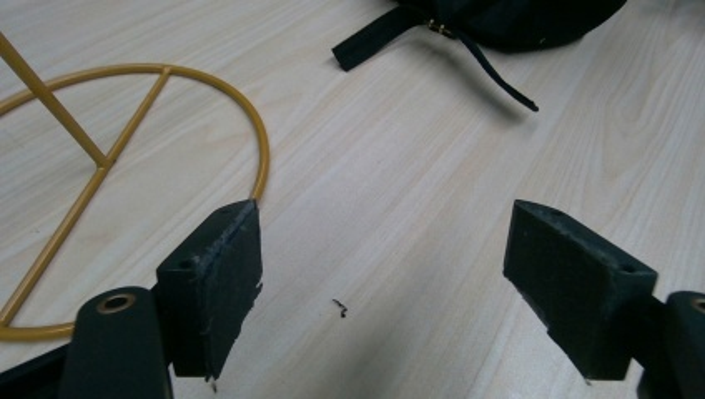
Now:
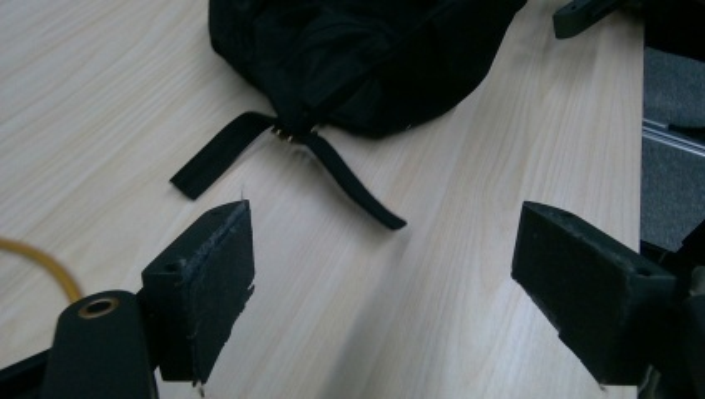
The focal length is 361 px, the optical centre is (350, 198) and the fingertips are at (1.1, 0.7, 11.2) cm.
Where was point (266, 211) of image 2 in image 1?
[409, 88]
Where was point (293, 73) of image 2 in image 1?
out of view
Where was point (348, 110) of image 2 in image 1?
[487, 20]
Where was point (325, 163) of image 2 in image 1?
[470, 51]
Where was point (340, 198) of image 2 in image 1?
[474, 88]
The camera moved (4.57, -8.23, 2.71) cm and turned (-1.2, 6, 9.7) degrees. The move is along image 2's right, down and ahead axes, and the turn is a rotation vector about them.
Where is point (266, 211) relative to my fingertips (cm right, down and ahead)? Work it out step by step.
Match in image 1: (409, 88)
Lens distortion: small
With the camera's turn undone = (409, 88) rotated by (1.2, -6, -9.7) degrees = (351, 76)
Parallax in y = 76 - 211 = -135 px
Pixels from centre = 76 - 198 = -122 px
Depth = (focal length · move down - pixels from centre · move ahead) / parallax = (361 · (-8.23) - (-122) · 2.71) / (-135) = (-2971.03 - (-330.62)) / (-135) = -2640.41 / (-135) = 19.6 cm
Right of the camera = (x - centre x) · depth / focal length = (266 - 350) · 19.6 / 361 = -4.6 cm
Down from the camera = (y - centre y) · depth / focal length = (211 - 198) · 19.6 / 361 = 0.7 cm
Offset = (right, down, depth) - fingertips = (-4.6, 0.7, 19.6) - (1.1, 0.7, 11.2) = (-5.7, 0.0, 8.4) cm
Is that point where the fingertips would close? no
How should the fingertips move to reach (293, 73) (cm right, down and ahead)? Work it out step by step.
Match in image 1: out of view, so can't triangulate
Estimated depth ≈ 23.7 cm
Right of the camera = (x - centre x) · depth / focal length = (293 - 350) · 23.7 / 361 = -3.7 cm
Down from the camera = (y - centre y) · depth / focal length = (73 - 198) · 23.7 / 361 = -8.2 cm
Offset = (right, down, depth) - fingertips = (-3.7, -8.2, 23.7) - (1.1, 0.7, 11.2) = (-4.8, -8.9, 12.5) cm
Is that point where the fingertips would close? no
